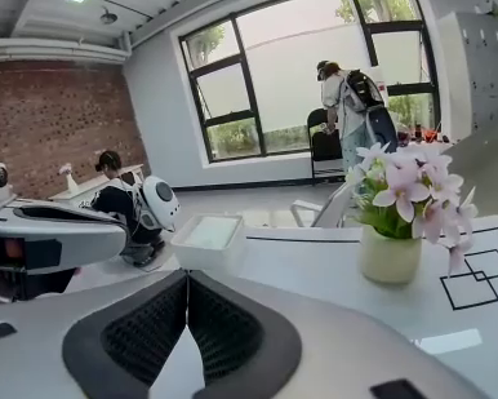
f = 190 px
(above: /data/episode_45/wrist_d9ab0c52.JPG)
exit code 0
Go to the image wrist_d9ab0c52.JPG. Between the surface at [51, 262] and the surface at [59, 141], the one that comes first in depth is the surface at [51, 262].
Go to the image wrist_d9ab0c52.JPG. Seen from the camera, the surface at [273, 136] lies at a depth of 286 cm.
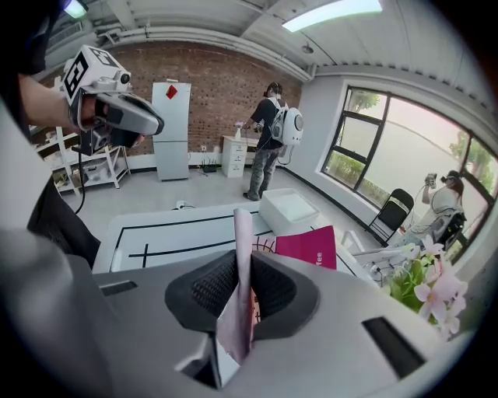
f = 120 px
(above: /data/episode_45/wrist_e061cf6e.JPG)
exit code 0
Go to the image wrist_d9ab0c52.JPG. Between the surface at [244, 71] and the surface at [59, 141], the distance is 273 cm.
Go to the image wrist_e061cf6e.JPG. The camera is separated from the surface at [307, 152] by 269 cm.
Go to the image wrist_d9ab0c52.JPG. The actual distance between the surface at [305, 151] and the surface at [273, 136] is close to 50 cm.
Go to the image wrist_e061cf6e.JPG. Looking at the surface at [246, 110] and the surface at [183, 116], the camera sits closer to the surface at [183, 116].
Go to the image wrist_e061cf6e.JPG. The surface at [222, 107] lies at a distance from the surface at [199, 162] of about 122 cm.
